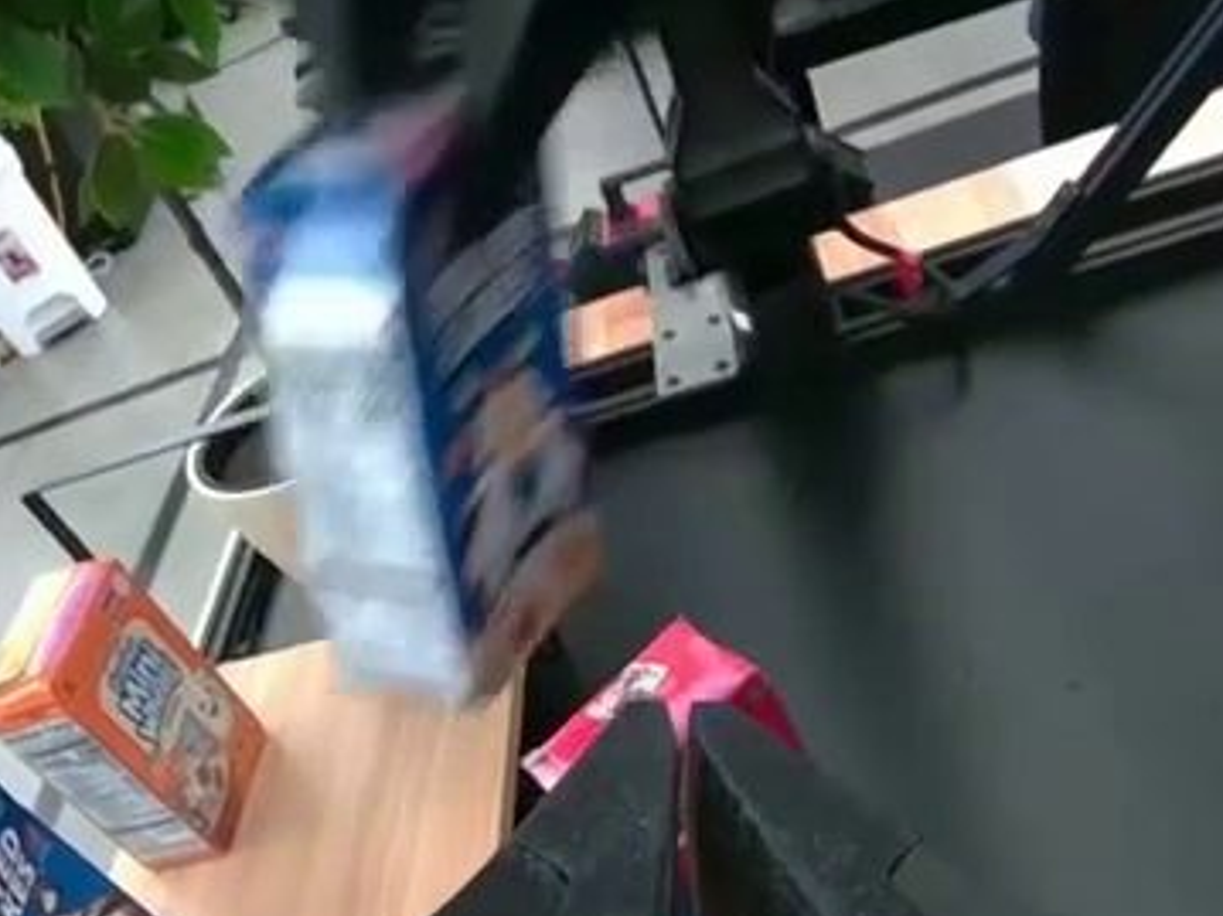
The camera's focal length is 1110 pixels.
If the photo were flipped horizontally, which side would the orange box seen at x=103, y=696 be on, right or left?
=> Right
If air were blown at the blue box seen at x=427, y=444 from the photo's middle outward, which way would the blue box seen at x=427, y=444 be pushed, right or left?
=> Left
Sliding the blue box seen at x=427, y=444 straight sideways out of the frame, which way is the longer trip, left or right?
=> Right
